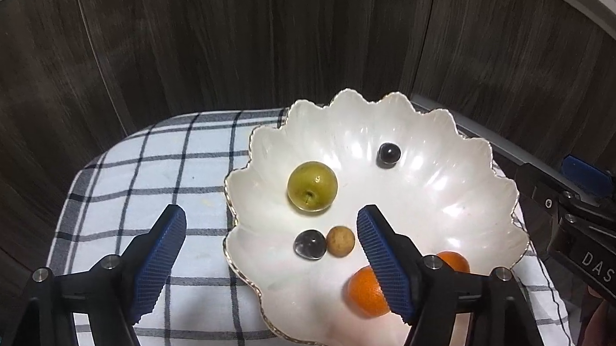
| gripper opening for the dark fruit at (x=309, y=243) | 2.8 centimetres |
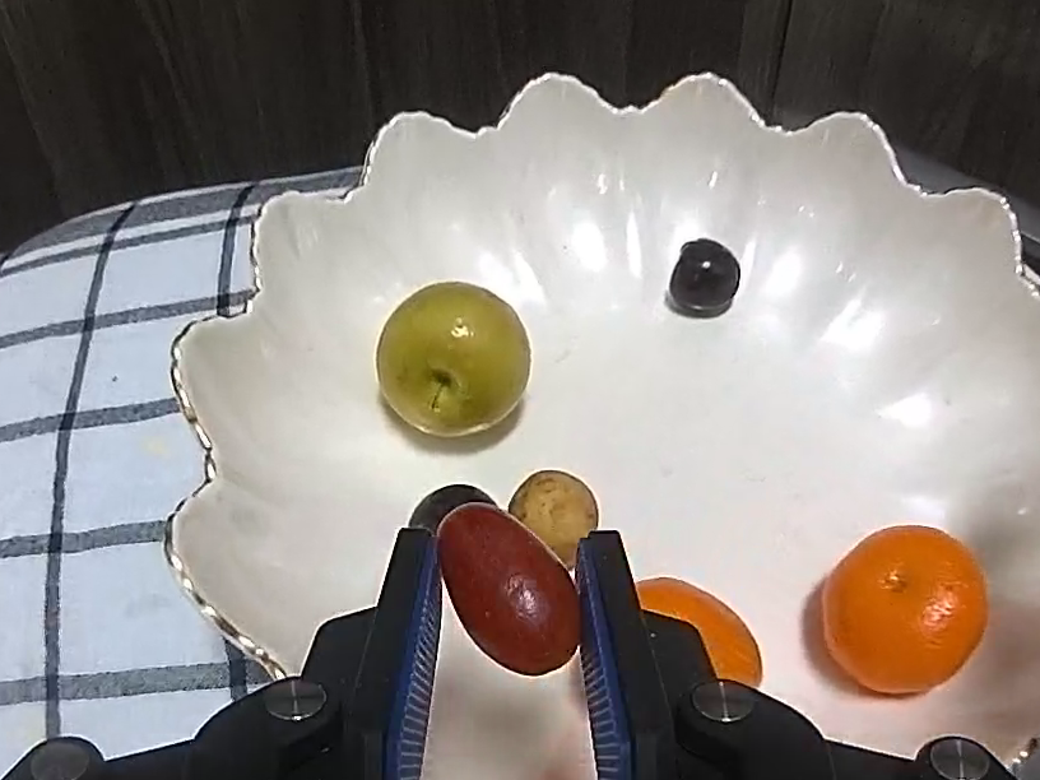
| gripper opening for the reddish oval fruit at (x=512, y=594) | 1.7 centimetres |
